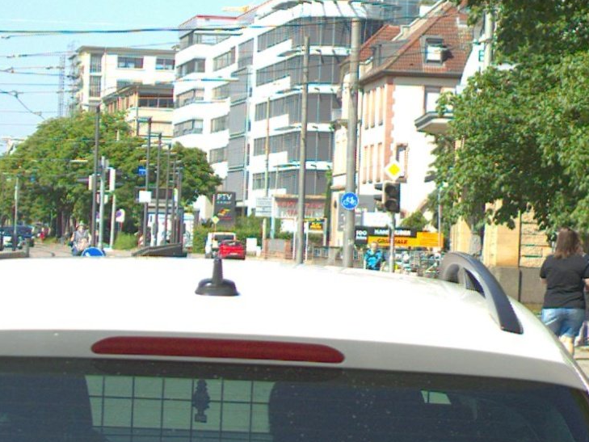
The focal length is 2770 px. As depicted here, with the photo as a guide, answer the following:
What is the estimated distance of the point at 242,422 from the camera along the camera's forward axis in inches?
153

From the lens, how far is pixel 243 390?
393cm

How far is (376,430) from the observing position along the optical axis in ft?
12.6

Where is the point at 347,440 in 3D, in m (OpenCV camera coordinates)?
(0.07, 0.30, 3.86)

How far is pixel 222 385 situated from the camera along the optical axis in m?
3.95

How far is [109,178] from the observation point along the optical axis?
232 feet

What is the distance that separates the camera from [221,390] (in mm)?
3932

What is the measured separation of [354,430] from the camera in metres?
3.83

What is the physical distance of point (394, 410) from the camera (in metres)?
3.84

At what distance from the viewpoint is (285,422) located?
389 centimetres
